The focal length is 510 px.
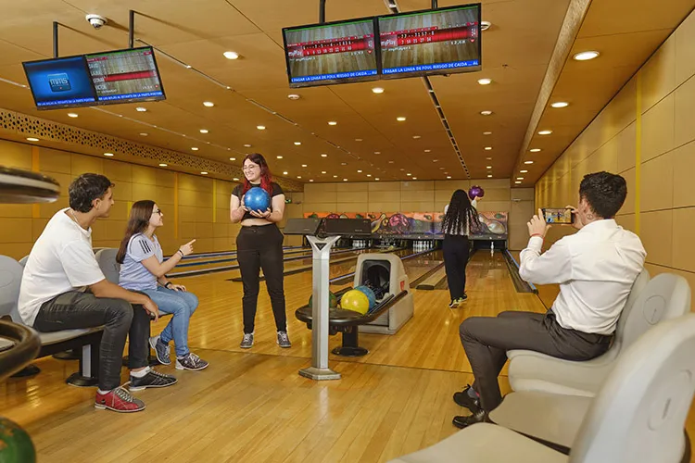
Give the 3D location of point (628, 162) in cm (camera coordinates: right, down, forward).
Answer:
(249, -61, 449)

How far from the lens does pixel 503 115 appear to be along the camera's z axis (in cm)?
752

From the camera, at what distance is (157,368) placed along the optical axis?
3111 mm

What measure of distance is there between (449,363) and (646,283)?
1664mm

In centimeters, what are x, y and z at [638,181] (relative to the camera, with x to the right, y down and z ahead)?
(239, -41, 418)

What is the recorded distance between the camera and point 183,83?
596 cm

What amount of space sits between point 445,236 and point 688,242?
259cm

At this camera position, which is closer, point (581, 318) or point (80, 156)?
point (581, 318)

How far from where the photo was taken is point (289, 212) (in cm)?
2059

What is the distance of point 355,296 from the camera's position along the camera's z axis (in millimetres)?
3518

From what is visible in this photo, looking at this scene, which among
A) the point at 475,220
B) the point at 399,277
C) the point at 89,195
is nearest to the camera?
the point at 89,195

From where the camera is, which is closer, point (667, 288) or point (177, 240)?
point (667, 288)

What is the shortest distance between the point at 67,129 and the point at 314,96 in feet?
16.6

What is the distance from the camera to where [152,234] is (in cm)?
317

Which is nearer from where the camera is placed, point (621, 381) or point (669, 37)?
point (621, 381)

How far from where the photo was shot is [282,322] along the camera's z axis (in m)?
3.62

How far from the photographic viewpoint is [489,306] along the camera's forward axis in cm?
565

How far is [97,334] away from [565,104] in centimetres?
496

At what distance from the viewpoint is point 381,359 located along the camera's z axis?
3340 millimetres

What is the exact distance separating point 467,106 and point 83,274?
19.0ft

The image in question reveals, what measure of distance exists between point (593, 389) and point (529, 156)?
8.65 meters

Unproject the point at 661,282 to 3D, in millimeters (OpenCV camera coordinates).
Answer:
(1016, 167, 1645)

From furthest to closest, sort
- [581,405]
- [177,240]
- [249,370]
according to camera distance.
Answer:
[177,240]
[249,370]
[581,405]
